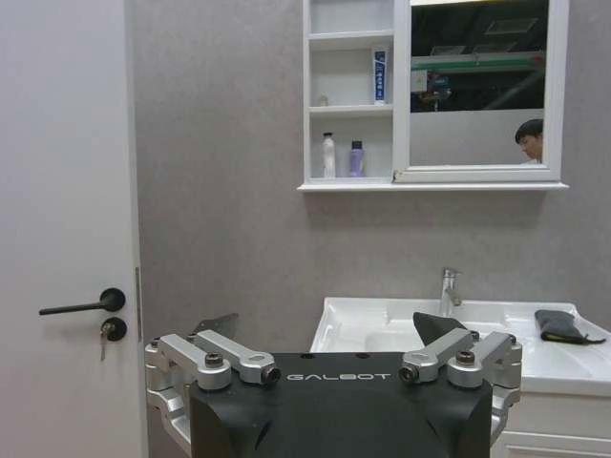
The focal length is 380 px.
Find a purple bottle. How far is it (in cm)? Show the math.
Pixel: (357, 155)
Edge pixels: (356, 140), (356, 176)
Apparent span = 176 - 140 = 36 px
Physical span ≈ 11.9 cm
Depth = focal length × physical span / apparent span = 380 × 11.9 / 36 = 125.6 cm
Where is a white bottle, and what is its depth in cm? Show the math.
Pixel: (327, 143)
Edge pixels: (329, 133), (329, 177)
Apparent span = 177 - 133 = 44 px
Physical span ≈ 14.5 cm
Depth = focal length × physical span / apparent span = 380 × 14.5 / 44 = 125.2 cm
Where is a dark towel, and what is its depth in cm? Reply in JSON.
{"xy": [557, 326], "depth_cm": 108.1}
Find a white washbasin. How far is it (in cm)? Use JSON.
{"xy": [355, 324], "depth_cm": 123.0}
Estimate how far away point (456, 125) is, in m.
1.138
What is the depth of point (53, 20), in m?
0.744
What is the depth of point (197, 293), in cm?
139.9
